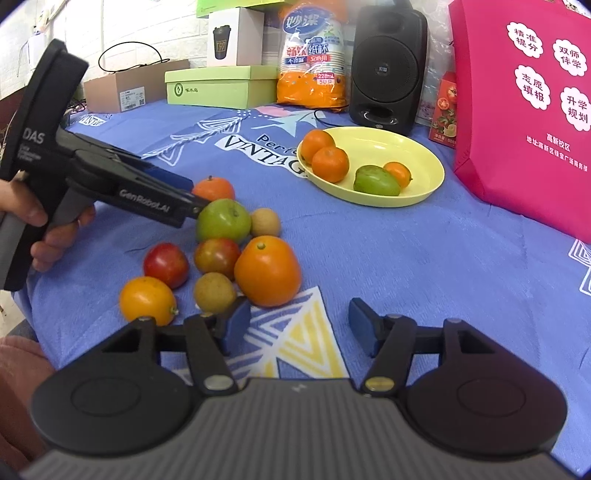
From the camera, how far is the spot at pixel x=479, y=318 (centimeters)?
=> Somewhere near 16 centimeters.
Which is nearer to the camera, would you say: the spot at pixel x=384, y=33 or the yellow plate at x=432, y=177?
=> The yellow plate at x=432, y=177, I think.
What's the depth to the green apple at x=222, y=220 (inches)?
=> Approximately 7 inches.
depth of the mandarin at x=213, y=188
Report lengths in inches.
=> The depth is 9 inches.
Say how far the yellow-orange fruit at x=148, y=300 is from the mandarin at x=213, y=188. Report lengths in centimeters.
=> My estimate is 12 centimeters.
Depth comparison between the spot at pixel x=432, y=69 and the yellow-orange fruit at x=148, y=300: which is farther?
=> The spot at pixel x=432, y=69 is deeper.
